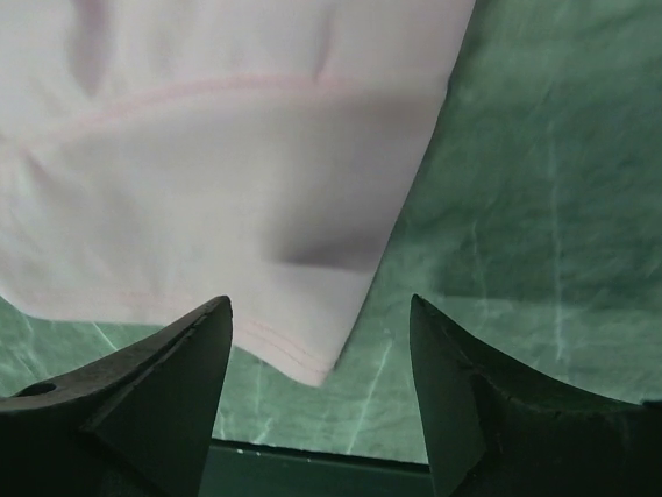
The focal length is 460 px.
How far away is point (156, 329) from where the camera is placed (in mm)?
214

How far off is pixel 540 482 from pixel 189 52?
0.13 m

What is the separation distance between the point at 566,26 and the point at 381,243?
0.255 feet

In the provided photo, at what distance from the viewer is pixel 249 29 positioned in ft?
0.40

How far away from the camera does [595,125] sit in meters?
0.11

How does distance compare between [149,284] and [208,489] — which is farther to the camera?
[208,489]

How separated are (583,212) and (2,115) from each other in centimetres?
19.3

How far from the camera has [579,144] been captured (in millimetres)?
116

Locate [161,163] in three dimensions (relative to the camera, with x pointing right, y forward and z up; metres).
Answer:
(-0.057, 0.155, 0.029)

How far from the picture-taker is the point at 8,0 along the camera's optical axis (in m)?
0.13

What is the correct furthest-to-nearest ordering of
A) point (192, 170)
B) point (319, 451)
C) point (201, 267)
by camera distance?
point (319, 451) → point (201, 267) → point (192, 170)

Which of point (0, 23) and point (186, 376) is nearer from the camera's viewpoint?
point (186, 376)

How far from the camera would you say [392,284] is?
0.524 ft

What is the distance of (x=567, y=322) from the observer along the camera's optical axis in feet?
0.49

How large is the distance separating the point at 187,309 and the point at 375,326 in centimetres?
8.1

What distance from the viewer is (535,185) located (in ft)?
0.41

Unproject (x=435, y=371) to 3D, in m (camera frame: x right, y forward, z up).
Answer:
(0.024, 0.104, -0.028)

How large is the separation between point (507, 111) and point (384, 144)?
0.110 feet

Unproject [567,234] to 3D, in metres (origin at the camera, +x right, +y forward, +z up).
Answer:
(0.069, 0.132, 0.004)

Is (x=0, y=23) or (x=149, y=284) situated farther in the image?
(x=149, y=284)

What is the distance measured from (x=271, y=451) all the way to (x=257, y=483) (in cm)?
4.1

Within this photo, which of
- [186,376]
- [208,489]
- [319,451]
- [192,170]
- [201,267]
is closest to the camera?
[186,376]

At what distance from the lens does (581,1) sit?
99 millimetres
